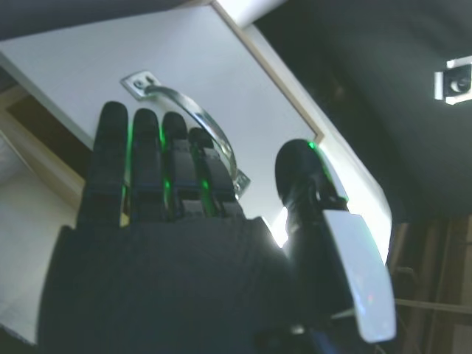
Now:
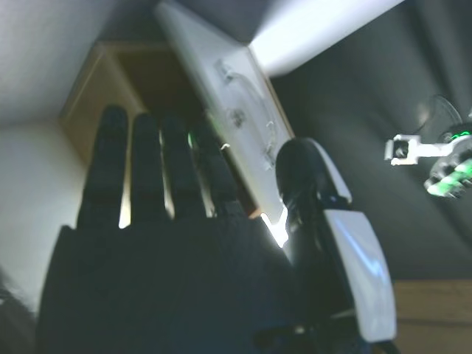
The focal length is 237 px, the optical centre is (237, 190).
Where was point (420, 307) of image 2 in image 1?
out of view
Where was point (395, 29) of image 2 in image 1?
out of view
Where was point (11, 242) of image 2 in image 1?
[25, 311]
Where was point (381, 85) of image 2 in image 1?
out of view
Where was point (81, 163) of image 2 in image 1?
[68, 208]
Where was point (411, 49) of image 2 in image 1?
out of view
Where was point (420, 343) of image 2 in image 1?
out of view
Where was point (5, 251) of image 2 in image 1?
[23, 321]
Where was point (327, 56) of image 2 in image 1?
out of view
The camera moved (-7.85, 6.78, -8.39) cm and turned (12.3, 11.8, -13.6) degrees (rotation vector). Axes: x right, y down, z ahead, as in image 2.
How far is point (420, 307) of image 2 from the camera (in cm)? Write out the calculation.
Match in image 1: out of view, so can't triangulate
Depth by eye ≈ 200.4 cm
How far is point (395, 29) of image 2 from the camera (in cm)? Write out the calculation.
Match in image 1: out of view, so can't triangulate
Depth by eye ≈ 70.4 cm
